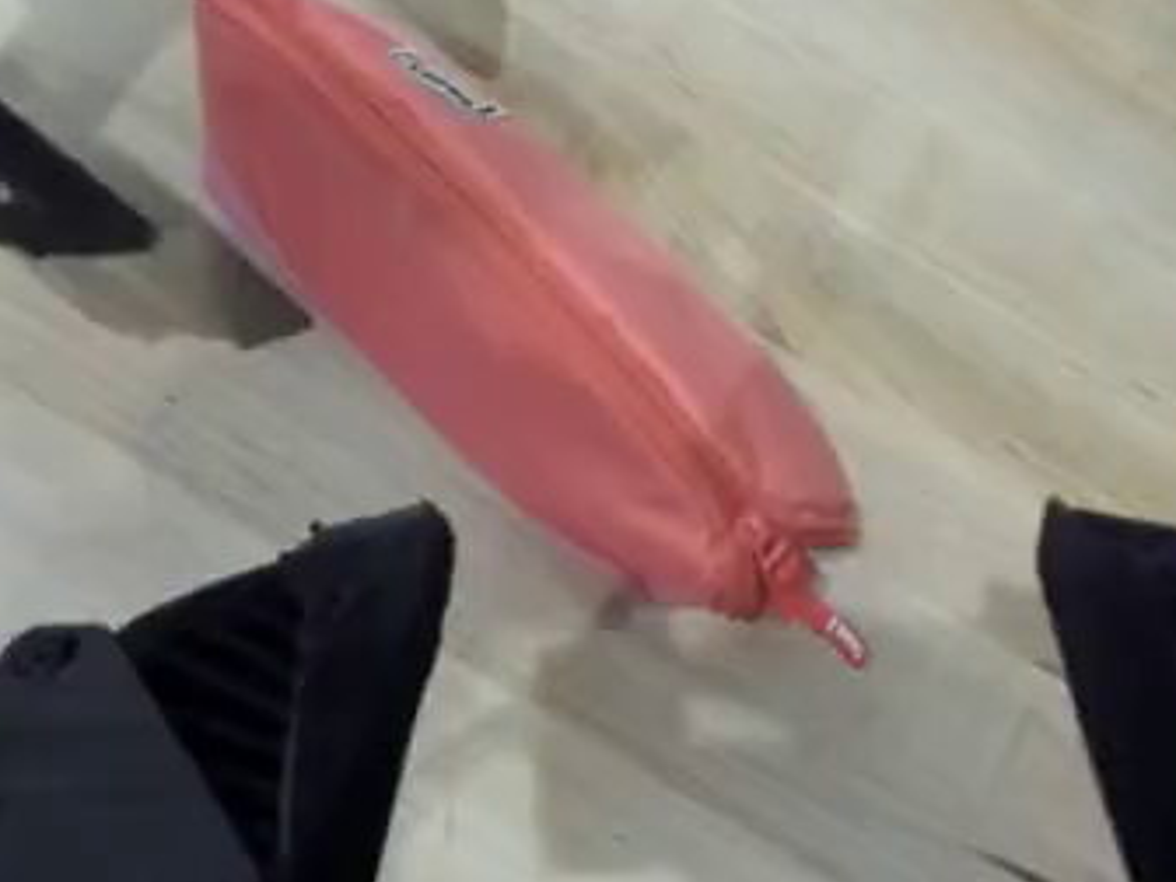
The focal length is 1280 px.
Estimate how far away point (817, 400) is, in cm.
41.2
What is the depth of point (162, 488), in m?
0.393
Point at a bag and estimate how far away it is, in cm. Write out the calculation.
Pixel: (449, 243)
Edges: (431, 419), (625, 217)
Apparent size = sqrt((625 - 431)^2 + (419 - 217)^2) = 280 px
True size ≈ 7.6 cm
Distance = focal length * true size / apparent size = 1280 * 7.6 / 280 = 34.7 cm
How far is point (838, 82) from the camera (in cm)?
42.4
